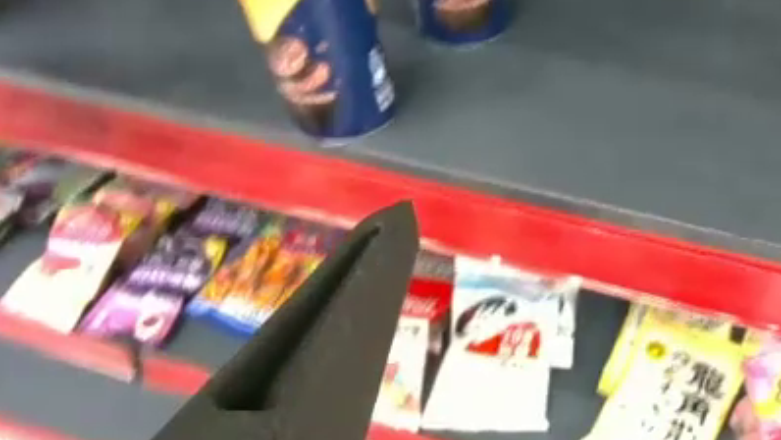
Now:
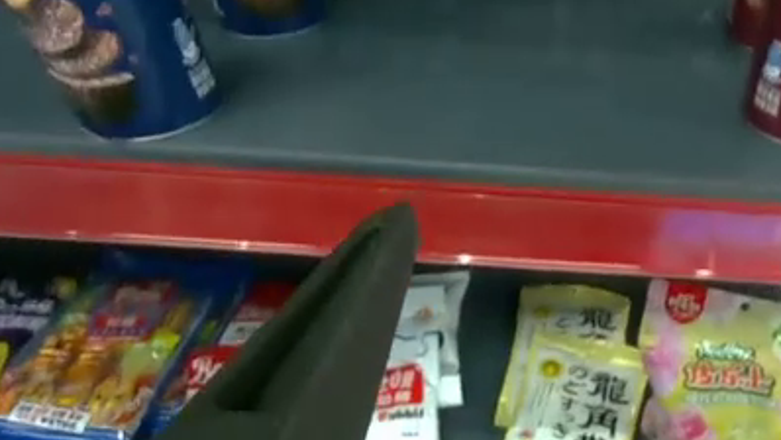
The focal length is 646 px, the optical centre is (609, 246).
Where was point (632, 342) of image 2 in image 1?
[736, 341]
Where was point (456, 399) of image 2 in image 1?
[566, 362]
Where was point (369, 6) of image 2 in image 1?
[544, 20]
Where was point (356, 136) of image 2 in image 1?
[517, 162]
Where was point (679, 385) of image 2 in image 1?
[772, 397]
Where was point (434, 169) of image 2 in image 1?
[578, 206]
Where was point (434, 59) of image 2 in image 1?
[593, 86]
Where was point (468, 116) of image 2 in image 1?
[613, 153]
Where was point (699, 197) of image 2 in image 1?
out of view
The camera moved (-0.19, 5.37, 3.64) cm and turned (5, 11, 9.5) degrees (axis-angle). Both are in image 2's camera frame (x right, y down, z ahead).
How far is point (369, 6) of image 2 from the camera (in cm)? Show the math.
In image 1: (544, 20)
Lens distortion: small
Corrected for the turn = (544, 20) rotated by (-5, -11, -9.5) degrees = (385, 97)
Parallax in y = 97 − 6 = 91 px
Pixels from centre = 97 − 246 = -149 px
Depth = (focal length × move down − pixels from centre × move ahead) / parallax = (646 × 5.37 − (-149) × 3.64) / 91 = (3469.02 − (-542.36)) / 91 = 4011.38 / 91 = 44.1 cm
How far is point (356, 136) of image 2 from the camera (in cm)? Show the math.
In image 1: (517, 162)
Lens distortion: small
Corrected for the turn = (517, 162) rotated by (-5, -11, -9.5) degrees = (378, 244)
Parallax in y = 244 − 136 = 108 px
Pixels from centre = 244 − 246 = -2 px
Depth = (focal length × move down − pixels from centre × move ahead) / parallax = (646 × 5.37 − (-2) × 3.64) / 108 = (3469.02 − (-7.28)) / 108 = 3476.3 / 108 = 32.2 cm
